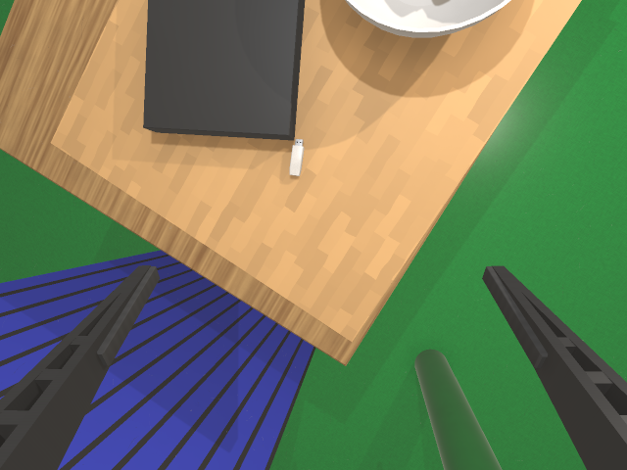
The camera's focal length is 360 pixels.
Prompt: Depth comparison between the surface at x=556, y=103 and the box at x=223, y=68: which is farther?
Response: the surface at x=556, y=103

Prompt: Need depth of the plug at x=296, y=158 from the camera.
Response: 36.2 cm

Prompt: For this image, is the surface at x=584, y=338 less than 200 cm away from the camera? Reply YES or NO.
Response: YES

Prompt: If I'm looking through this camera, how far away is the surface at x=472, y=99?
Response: 34.0 cm

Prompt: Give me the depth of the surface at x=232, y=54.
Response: 34.6 cm

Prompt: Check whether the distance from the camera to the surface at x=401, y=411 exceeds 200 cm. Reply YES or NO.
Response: NO

